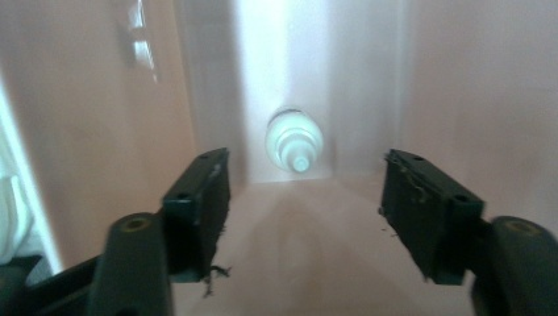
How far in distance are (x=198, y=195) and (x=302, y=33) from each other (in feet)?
0.464

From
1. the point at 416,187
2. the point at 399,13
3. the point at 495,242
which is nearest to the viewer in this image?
the point at 495,242

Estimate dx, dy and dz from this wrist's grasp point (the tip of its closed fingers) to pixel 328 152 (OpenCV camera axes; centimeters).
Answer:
(2.6, -1.0, 9.0)

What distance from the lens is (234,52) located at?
18.1cm

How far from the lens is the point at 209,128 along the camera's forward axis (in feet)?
0.640

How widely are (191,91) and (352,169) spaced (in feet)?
0.403

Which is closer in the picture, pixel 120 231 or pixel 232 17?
pixel 120 231

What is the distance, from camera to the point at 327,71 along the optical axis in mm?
186

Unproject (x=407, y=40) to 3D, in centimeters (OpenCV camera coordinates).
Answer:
(8.1, -7.4, 17.9)

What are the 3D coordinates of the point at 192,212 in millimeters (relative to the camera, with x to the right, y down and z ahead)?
(-21, 14, 71)

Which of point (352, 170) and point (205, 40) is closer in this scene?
point (205, 40)

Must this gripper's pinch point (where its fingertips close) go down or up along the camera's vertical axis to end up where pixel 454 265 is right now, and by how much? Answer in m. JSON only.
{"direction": "down", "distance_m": 0.021}

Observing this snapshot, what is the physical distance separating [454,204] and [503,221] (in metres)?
0.011

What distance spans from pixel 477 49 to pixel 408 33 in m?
0.045

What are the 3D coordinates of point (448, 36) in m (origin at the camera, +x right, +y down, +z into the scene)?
(0.106, -0.076, 0.177)

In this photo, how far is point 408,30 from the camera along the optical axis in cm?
17.8

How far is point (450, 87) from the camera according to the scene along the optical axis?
186mm

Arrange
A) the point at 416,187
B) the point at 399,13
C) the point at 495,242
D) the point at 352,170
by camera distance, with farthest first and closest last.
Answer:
the point at 352,170
the point at 399,13
the point at 416,187
the point at 495,242

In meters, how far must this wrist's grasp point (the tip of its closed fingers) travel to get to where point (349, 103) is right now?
0.098

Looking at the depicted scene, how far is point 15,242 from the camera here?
25.5 centimetres

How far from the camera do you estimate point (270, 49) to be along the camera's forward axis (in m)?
0.181

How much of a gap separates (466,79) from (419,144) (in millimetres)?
50

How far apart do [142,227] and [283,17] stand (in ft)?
0.504

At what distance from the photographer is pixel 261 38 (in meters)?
0.179

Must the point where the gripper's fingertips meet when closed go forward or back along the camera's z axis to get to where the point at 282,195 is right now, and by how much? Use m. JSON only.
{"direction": "forward", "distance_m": 0.099}

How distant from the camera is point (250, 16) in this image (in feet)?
0.574
